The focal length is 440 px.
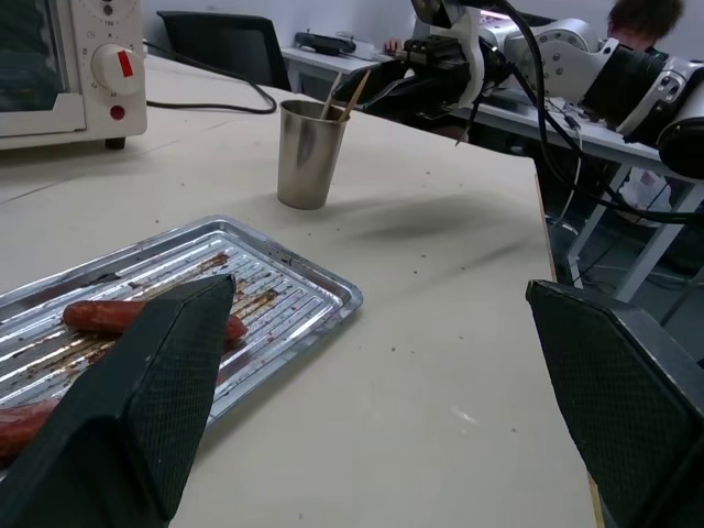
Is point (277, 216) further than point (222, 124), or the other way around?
point (222, 124)

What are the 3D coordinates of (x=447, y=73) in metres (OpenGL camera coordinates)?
(0.078, 0.158, -0.341)

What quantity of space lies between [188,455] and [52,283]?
209mm

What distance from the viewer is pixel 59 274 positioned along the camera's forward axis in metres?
0.24

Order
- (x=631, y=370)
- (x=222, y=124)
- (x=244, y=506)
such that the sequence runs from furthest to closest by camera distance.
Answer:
(x=222, y=124)
(x=244, y=506)
(x=631, y=370)

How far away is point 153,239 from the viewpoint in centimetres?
28.9

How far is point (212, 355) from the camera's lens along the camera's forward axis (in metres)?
0.09

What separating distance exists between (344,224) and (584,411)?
1.056 feet

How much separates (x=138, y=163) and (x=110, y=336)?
244 millimetres

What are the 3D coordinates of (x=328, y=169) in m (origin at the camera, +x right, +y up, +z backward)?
(-0.019, 0.091, -0.387)

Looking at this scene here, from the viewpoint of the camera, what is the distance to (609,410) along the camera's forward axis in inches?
2.83

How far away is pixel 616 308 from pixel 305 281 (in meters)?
0.24

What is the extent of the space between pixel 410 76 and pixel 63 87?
0.918 feet

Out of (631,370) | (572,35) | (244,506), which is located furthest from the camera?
(572,35)

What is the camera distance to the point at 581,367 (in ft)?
0.26

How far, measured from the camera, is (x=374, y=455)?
0.20 meters

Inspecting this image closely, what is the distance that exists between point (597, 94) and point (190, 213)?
1.191 ft

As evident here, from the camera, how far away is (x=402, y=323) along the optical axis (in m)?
0.28

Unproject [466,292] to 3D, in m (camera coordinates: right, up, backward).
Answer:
(0.090, -0.016, -0.331)

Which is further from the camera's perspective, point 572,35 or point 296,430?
point 572,35

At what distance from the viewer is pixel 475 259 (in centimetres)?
38.0

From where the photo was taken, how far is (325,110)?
368 mm

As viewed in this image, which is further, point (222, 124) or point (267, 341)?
point (222, 124)
